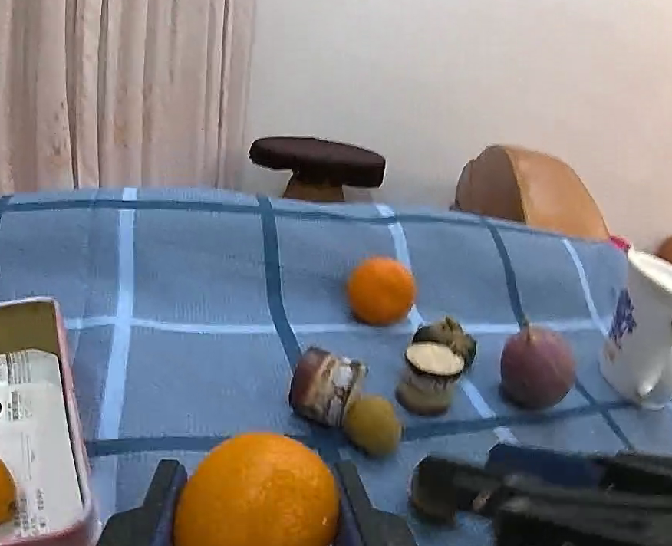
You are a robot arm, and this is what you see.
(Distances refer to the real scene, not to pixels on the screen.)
**Question:** Please give distance of pixel x=491, y=478 from pixel x=77, y=383.
**Answer:** 20.9 cm.

**Question:** Which has the larger distance to the camera, pixel x=37, y=265 or the orange at x=257, y=517?
**Answer:** Pixel x=37, y=265.

**Question:** the depth at pixel x=547, y=19?
**Answer:** 204.8 cm.

